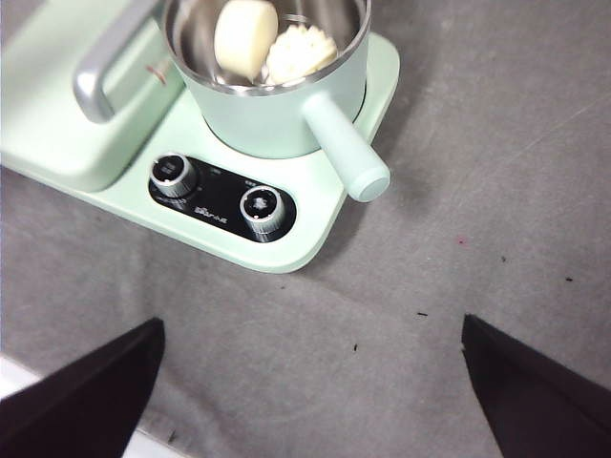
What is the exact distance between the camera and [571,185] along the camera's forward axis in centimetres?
39.7

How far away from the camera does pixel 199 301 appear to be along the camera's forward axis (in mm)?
383

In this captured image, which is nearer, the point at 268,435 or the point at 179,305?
the point at 268,435

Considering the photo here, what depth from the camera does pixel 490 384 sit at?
0.344ft

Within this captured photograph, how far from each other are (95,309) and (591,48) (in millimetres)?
563

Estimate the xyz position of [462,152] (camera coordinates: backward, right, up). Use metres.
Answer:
(-0.421, 0.146, 0.074)

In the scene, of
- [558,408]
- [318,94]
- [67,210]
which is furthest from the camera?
[67,210]

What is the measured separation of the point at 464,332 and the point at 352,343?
24.4cm

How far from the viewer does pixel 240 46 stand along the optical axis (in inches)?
13.50

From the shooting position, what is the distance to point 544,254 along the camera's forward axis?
373 mm

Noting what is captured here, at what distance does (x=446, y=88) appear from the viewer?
454 mm

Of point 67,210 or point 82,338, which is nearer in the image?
point 82,338

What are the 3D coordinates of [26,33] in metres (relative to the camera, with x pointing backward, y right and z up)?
(-0.413, -0.276, 0.187)

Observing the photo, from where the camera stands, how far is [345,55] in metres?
0.303

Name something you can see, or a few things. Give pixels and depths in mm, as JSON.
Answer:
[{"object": "small steamer", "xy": [276, 123], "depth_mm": 327}]

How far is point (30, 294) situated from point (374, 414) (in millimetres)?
326

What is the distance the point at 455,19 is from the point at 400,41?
7.0 cm

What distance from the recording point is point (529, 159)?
0.411 metres
